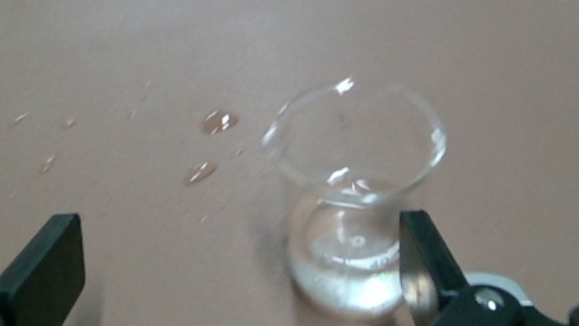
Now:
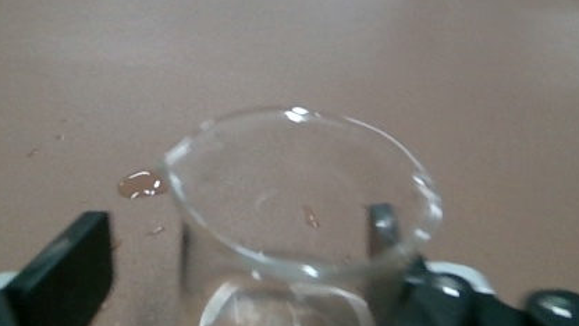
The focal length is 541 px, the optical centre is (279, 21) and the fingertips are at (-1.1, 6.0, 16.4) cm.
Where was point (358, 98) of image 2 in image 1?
[369, 16]
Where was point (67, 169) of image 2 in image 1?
[160, 121]
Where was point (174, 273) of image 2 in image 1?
[273, 190]
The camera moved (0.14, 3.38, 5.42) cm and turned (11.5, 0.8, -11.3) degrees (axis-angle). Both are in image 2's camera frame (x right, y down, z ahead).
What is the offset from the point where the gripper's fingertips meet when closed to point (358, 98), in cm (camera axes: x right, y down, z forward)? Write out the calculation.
Same point in image 1: (369, 16)
Lens distortion: small
With the camera's turn undone = (369, 16) rotated by (-11.5, -0.8, 11.3) degrees = (352, 143)
Disparity in y = 143 − 98 = 45 px
Pixels from centre = 143 − 21 = 122 px
Depth = (focal length × move down − pixels from centre × move ahead) ÷ disparity = (541 × 3.38 − 122 × 5.42) ÷ 45 = (1828.58 − 661.24) ÷ 45 = 1167.34 ÷ 45 = 25.9 cm
Right of the camera = (x − centre x) × depth ÷ focal length = (358 − 279) × 25.9 ÷ 541 = 3.8 cm
Down from the camera = (y − centre y) × depth ÷ focal length = (98 − 21) × 25.9 ÷ 541 = 3.7 cm
From the fingertips = (right, down, depth) − fingertips = (3.8, 3.7, 25.9) − (-1.1, 6.0, 16.4) = (4.9, -2.3, 9.5) cm
If I closed now, would that point be between the fingertips? no
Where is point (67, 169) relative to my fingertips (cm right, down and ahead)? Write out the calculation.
Same point in image 1: (160, 121)
Lens distortion: small
With the camera's turn undone = (160, 121) rotated by (-11.5, -0.8, 11.3) degrees = (116, 211)
Disparity in x = 116 − 67 = 49 px
Pixels from centre = 116 − 279 = -163 px
Depth = (focal length × move right − pixels from centre × move ahead) ÷ disparity = (541 × 0.14 − (-163) × 5.42) ÷ 49 = (75.74 − (-883.46)) ÷ 49 = 959.2 ÷ 49 = 19.6 cm
Right of the camera = (x − centre x) × depth ÷ focal length = (67 − 279) × 19.6 ÷ 541 = -7.7 cm
Down from the camera = (y − centre y) × depth ÷ focal length = (169 − 21) × 19.6 ÷ 541 = 5.4 cm
From the fingertips = (right, down, depth) − fingertips = (-7.7, 5.4, 19.6) − (-1.1, 6.0, 16.4) = (-6.6, -0.6, 3.2) cm
If I closed now, would that point be between the fingertips? no
